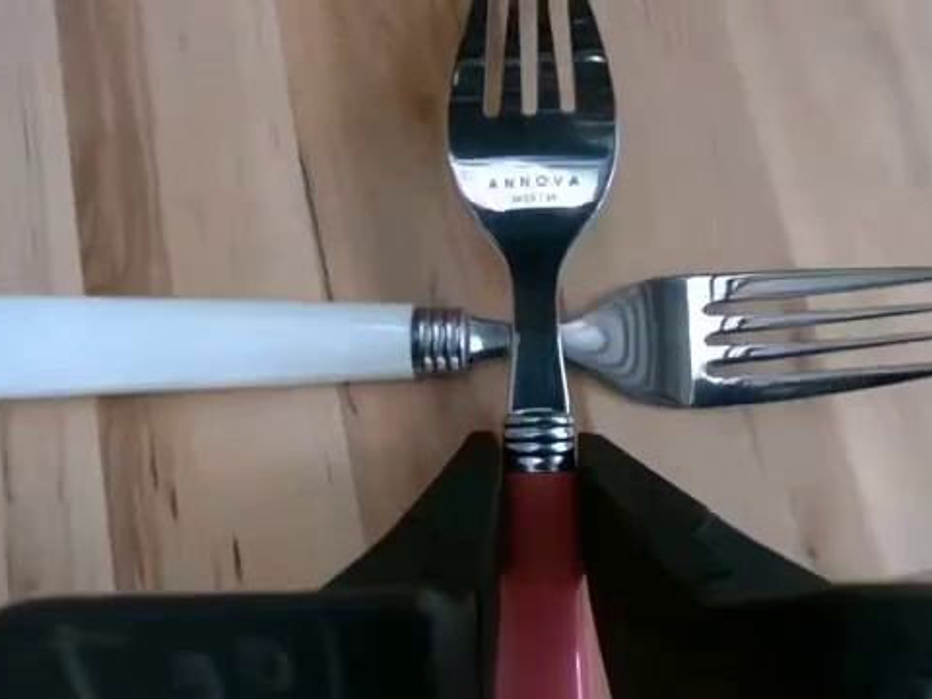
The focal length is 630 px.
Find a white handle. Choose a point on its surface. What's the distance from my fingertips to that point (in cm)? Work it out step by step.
Where the fingertips would meet: pixel (546, 456), depth ≈ 10.9 cm
White handle: pixel (18, 346), depth ≈ 10.3 cm
Ahead = object depth - fingertip depth = 10.3 - 10.9 = -0.6 cm
Right of the fingertips ≈ -8.8 cm
Down from the fingertips ≈ -1.9 cm
Total distance = √(ahead² + right² + down²) = √((-0.6)² + (-8.8)² + (-1.9)²) = 9.0 cm
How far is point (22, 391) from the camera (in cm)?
10.6
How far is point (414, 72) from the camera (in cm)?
11.9
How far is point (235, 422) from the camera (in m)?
0.109
